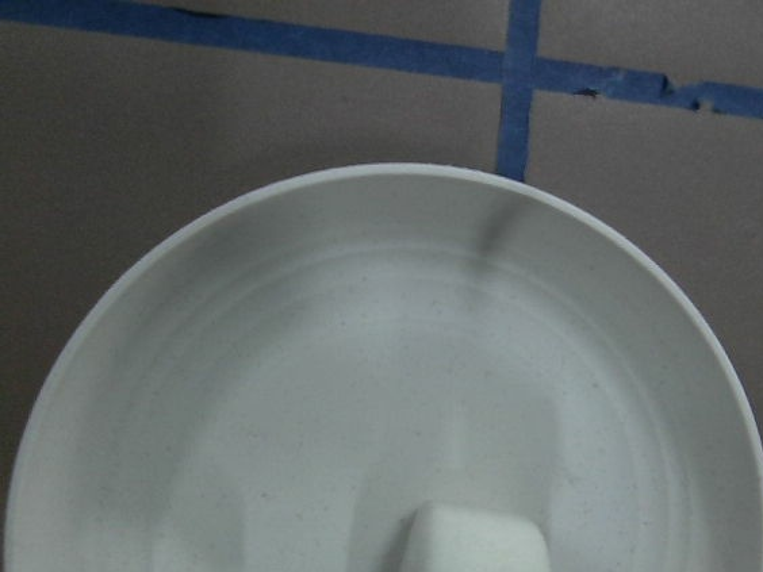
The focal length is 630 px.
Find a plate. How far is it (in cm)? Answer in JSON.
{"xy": [163, 446], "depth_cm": 19.9}
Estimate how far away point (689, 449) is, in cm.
20.3
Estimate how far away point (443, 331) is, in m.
0.209
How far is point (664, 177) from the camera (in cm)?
21.5
